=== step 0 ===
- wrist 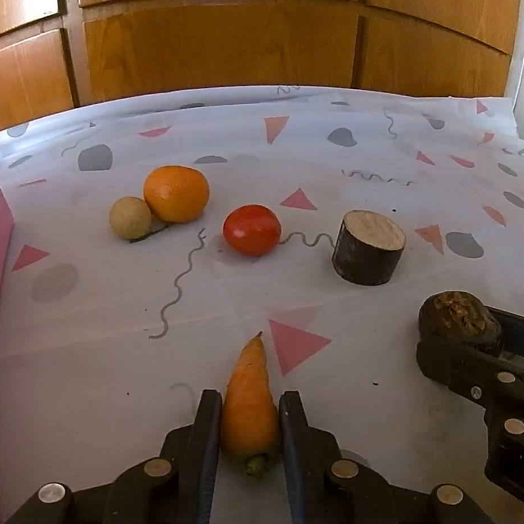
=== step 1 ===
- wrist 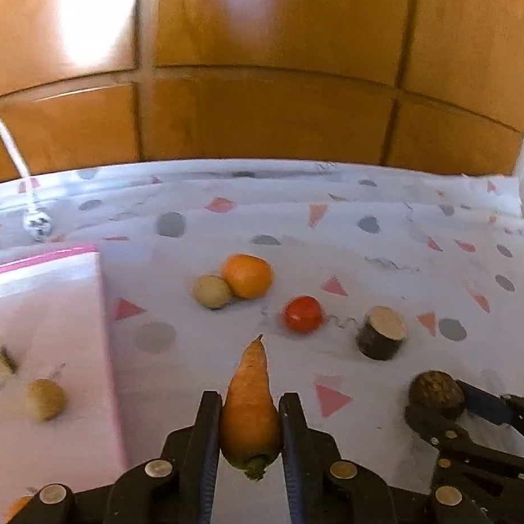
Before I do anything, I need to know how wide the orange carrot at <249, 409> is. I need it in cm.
about 1.7 cm

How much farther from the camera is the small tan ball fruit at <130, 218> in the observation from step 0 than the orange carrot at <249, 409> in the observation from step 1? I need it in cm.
7.7 cm

